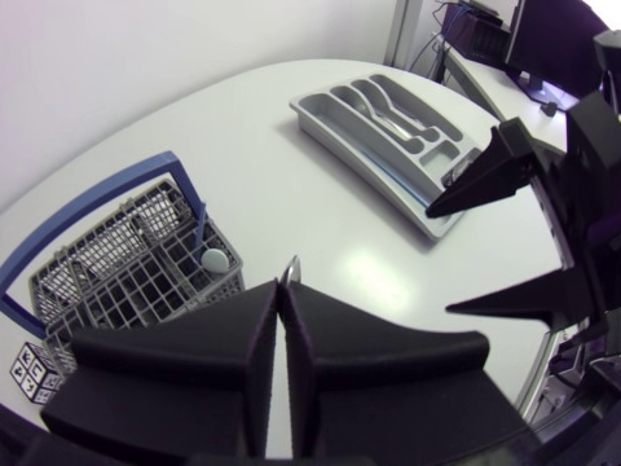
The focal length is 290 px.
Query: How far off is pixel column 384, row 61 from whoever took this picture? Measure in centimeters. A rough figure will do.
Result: 79 centimeters
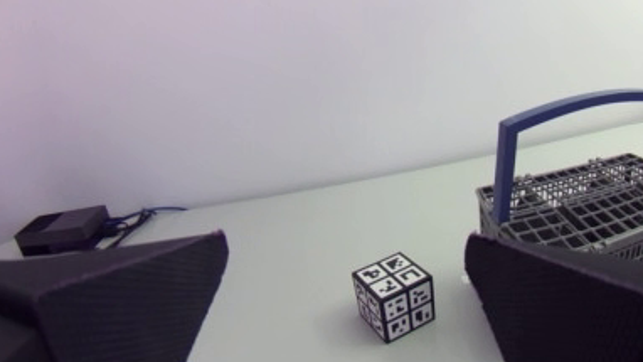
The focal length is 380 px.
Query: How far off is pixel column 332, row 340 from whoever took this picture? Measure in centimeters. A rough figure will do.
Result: 38 centimeters
